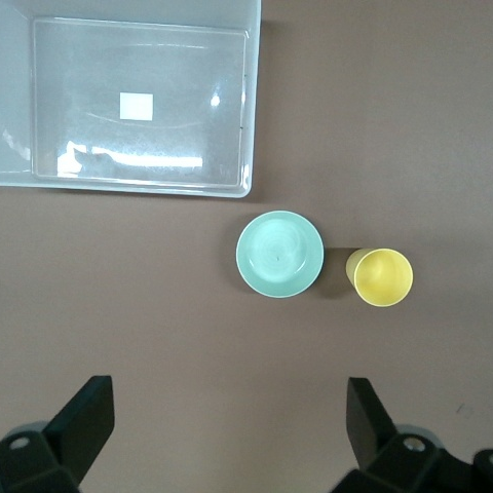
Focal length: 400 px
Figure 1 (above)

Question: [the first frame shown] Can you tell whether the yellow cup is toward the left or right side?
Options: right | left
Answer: right

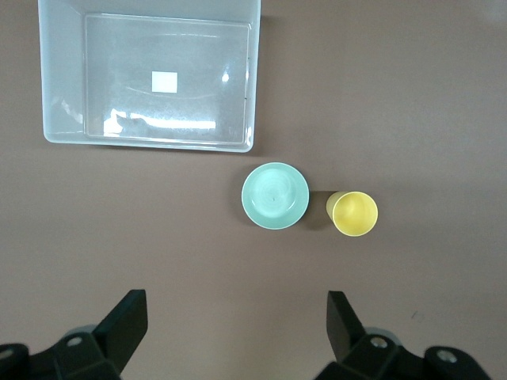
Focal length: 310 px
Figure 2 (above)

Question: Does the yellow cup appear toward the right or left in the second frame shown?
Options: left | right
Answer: right

